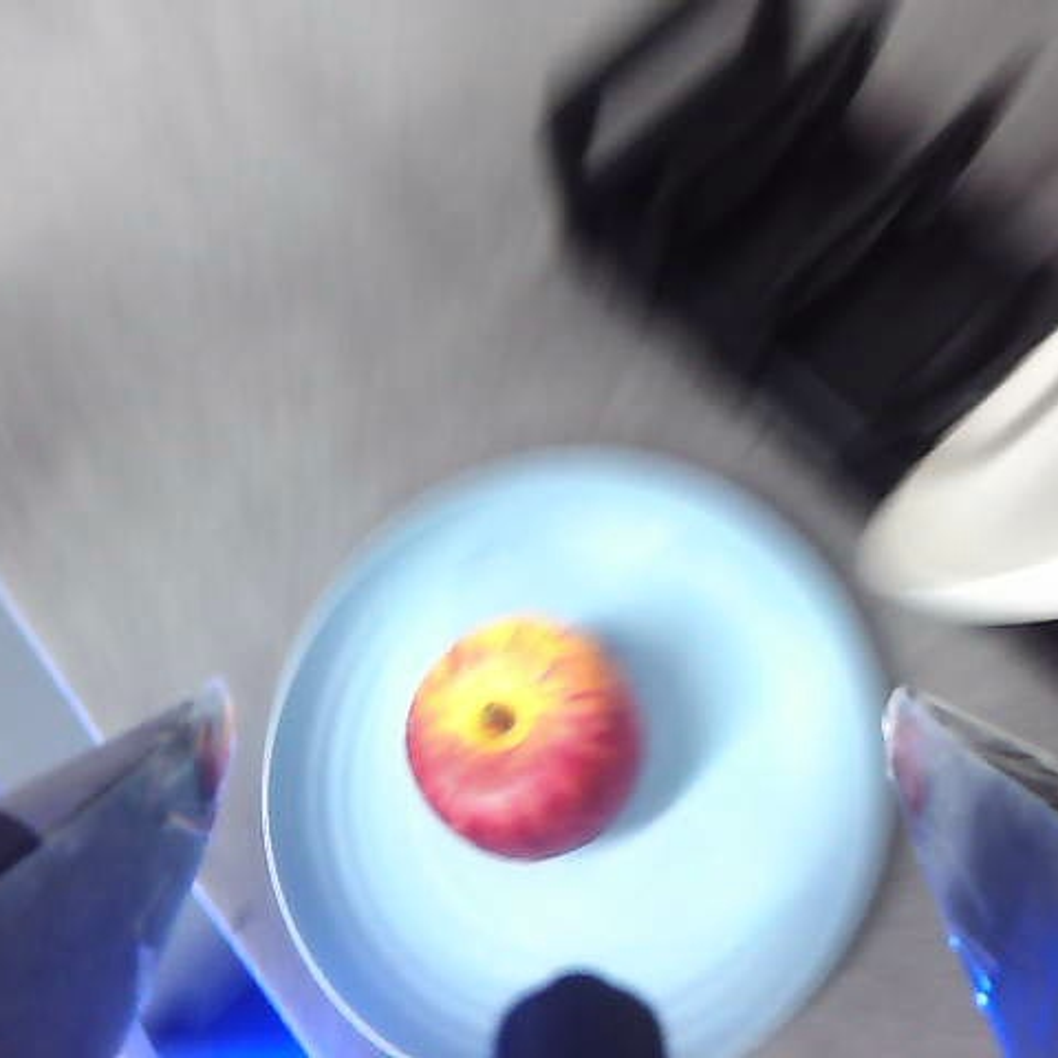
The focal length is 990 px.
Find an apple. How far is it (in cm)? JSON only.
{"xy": [525, 739], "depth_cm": 27.2}
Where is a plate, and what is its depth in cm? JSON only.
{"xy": [682, 616], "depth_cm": 34.8}
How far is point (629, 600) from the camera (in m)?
0.352
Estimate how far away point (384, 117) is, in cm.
44.5
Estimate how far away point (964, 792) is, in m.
0.092
